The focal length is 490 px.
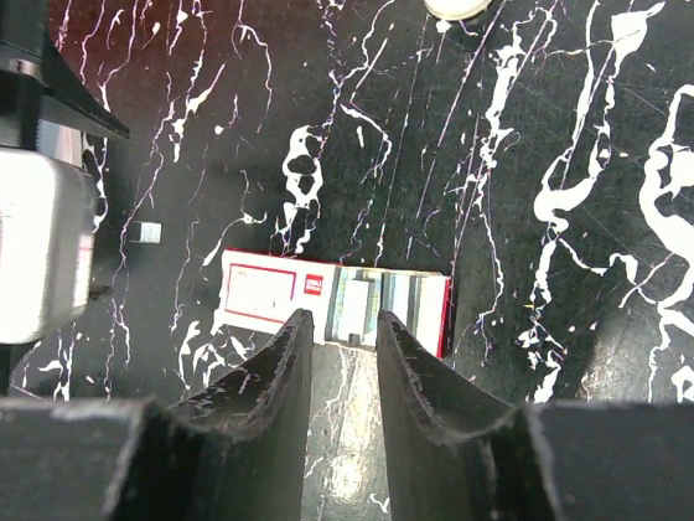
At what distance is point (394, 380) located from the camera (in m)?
0.095

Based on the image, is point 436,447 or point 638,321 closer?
point 436,447

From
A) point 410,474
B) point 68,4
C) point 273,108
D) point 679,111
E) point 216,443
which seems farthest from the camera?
point 68,4

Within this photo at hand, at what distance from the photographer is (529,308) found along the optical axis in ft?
0.683

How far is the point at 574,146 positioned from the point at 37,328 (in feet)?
0.662

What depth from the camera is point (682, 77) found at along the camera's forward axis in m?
0.190

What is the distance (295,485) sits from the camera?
3.91 inches

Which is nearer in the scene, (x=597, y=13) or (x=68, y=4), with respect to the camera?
(x=597, y=13)

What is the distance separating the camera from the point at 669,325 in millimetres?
187

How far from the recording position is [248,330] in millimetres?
266

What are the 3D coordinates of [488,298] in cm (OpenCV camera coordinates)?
(6.3, 1.7, 21.5)

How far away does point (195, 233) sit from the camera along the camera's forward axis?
11.27 inches

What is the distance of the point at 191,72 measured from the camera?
0.970 feet

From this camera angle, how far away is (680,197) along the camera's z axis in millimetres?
188

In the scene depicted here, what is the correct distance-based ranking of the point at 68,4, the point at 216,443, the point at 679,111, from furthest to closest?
the point at 68,4, the point at 679,111, the point at 216,443

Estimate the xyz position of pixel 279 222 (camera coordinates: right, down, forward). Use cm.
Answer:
(-3.6, -2.0, 26.3)

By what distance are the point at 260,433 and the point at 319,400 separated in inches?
7.42

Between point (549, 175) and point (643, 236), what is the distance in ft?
0.146

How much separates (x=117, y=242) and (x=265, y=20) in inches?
6.49

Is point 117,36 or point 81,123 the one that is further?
point 117,36

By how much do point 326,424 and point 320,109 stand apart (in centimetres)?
16.3

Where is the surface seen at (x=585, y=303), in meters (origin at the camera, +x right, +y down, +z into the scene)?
(0.099, 0.018, 0.199)
